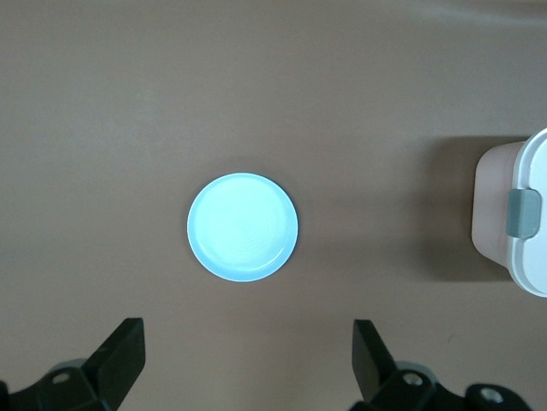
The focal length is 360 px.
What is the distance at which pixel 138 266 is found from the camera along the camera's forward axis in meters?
0.616

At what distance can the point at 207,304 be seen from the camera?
0.628 m

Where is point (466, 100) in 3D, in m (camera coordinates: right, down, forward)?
(0.328, -0.178, 0.601)

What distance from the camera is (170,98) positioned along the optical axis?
1.915 ft

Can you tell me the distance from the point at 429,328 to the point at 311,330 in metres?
0.217

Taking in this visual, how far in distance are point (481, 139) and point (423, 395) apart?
625mm

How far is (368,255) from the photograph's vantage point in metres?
0.628

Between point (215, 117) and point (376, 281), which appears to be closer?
point (215, 117)

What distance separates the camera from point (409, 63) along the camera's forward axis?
1.938 ft

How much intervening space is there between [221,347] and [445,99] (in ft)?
1.919

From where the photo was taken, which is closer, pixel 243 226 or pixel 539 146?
pixel 539 146

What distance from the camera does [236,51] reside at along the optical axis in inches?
22.78

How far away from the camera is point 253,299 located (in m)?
0.630

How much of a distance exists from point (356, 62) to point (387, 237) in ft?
0.997

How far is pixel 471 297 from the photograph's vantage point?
64.4 centimetres

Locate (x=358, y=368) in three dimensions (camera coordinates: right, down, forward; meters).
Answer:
(0.033, 0.064, 0.139)

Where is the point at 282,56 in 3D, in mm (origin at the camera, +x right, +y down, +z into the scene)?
(15, -246, 582)

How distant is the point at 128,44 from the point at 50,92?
0.152m

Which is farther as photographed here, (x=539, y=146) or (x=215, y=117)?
(x=215, y=117)

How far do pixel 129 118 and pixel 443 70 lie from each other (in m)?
0.532

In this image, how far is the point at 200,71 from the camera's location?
0.580m
